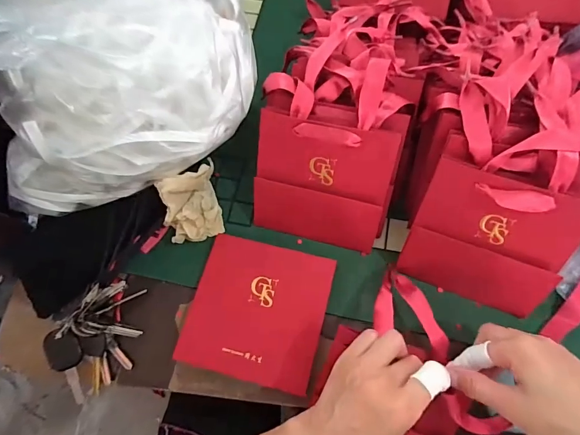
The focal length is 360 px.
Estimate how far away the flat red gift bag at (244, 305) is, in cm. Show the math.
Opposite edges: (272, 245), (239, 379)
Physical span ≈ 14.8 cm
Apparent span = √((272 - 239)² + (379 - 245)²) = 138 px
Distance = focal length · physical span / apparent span = 360 · 14.8 / 138 = 38.6 cm
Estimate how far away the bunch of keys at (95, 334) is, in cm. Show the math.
Opposite edges: (48, 363), (147, 291)
Physical span ≈ 13.2 cm
Apparent span = √((147 - 48)² + (363 - 291)²) = 122 px
Distance = focal length · physical span / apparent span = 360 · 13.2 / 122 = 39.0 cm
